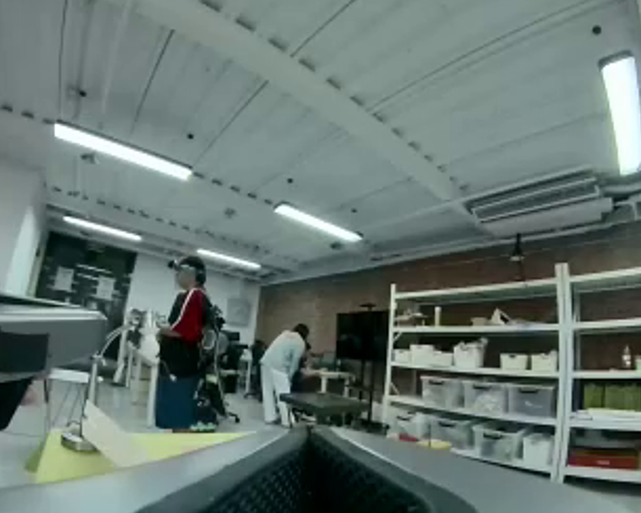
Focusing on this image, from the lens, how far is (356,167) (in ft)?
10.08

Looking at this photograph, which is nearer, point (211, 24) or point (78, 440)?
point (78, 440)

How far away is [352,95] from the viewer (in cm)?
218.7

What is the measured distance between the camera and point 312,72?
6.508 ft

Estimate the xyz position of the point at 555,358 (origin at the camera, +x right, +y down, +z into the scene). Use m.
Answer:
(2.127, 0.891, 2.407)

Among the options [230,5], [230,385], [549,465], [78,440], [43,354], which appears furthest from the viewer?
[230,385]

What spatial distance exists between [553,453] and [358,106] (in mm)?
3259

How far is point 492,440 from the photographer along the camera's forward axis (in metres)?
2.45

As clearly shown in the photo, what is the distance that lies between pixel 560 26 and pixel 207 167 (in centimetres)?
322.1

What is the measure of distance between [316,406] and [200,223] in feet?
11.86

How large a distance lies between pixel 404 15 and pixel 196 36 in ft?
3.81

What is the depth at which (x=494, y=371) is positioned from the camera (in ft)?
9.01

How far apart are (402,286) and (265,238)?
238.3cm

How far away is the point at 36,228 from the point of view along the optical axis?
3897 mm

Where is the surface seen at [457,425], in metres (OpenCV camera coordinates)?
(1.382, 1.683, 2.804)

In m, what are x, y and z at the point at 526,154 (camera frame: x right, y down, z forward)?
(1.812, -0.916, 2.485)

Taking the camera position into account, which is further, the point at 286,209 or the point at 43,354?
the point at 286,209

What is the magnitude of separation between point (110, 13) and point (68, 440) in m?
2.29

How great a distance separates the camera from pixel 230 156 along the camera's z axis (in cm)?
307.2

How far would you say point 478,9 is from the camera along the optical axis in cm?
139.5

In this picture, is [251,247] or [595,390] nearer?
[595,390]

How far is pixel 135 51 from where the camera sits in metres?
1.80

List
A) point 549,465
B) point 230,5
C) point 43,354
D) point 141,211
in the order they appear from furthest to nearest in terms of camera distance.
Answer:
point 141,211, point 549,465, point 230,5, point 43,354
